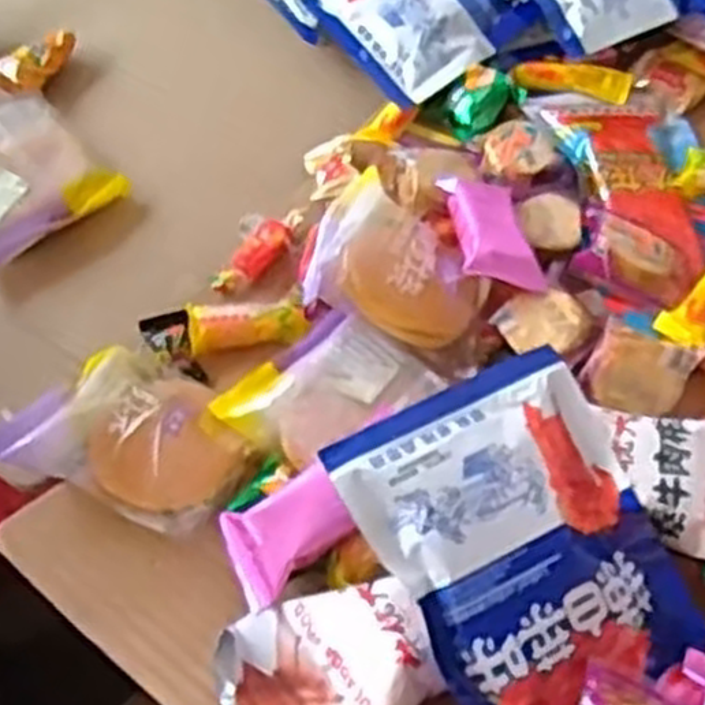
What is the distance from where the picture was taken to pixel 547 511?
42.8 centimetres

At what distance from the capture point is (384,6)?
63.1 centimetres

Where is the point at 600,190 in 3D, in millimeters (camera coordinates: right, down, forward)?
(137, -89, 560)

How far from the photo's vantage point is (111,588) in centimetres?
46.4

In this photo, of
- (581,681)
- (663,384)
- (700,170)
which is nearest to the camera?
(581,681)

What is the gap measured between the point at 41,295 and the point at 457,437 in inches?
10.95

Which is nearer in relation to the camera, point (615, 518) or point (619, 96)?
point (615, 518)

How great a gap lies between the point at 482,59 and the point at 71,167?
0.253m

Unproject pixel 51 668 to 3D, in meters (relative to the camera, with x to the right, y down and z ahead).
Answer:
(-0.258, 0.271, 0.926)

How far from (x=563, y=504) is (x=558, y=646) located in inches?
2.19

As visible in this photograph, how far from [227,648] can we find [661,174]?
34.6 cm

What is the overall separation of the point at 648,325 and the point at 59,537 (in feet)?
0.967

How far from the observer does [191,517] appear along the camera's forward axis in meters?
0.473

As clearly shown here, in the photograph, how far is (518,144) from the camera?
0.584m

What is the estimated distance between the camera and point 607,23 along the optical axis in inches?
22.78

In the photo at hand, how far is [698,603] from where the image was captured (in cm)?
44.7

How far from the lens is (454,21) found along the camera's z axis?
2.023 feet

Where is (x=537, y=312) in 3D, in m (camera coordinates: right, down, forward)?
(0.090, -0.020, 0.500)

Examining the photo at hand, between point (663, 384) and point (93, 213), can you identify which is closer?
point (663, 384)

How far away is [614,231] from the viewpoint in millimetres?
520

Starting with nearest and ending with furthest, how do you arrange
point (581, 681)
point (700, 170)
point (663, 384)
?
point (581, 681) → point (663, 384) → point (700, 170)

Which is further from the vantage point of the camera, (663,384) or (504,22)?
(504,22)

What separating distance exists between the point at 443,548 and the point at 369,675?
0.185 ft
